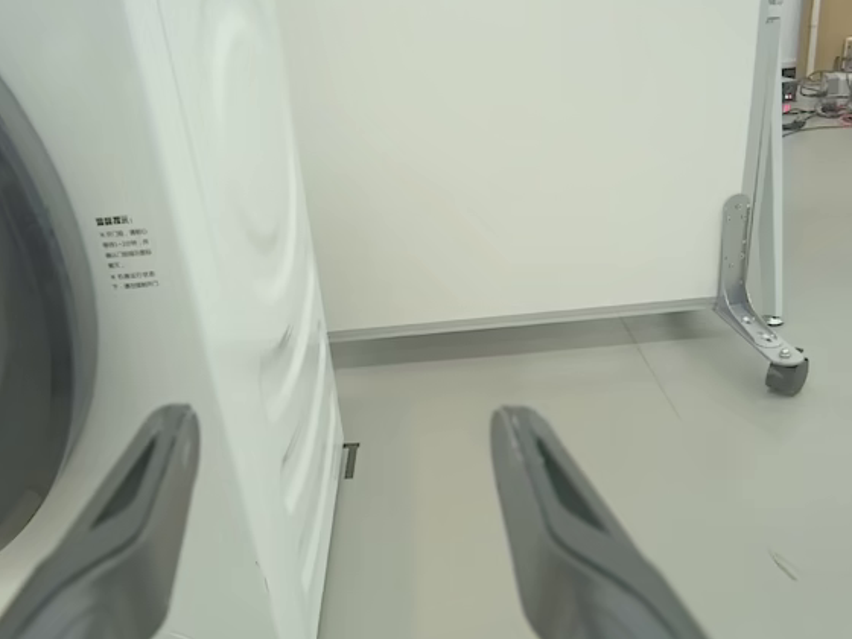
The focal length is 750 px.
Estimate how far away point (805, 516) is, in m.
0.794
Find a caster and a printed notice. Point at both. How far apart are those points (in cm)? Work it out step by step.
Caster: at (785, 378), depth ≈ 96.2 cm
Printed notice: at (123, 236), depth ≈ 43.4 cm
Gap in the image plane ≈ 72.3 cm
Depth gap = 96.2 − 43.4 = 52.8 cm
Straight-line distance = √(gap in the image plane² + depth gap²) = √(72.3² + 52.8²) = 89.5 cm
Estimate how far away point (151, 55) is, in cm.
40.0
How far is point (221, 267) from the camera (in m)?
0.495
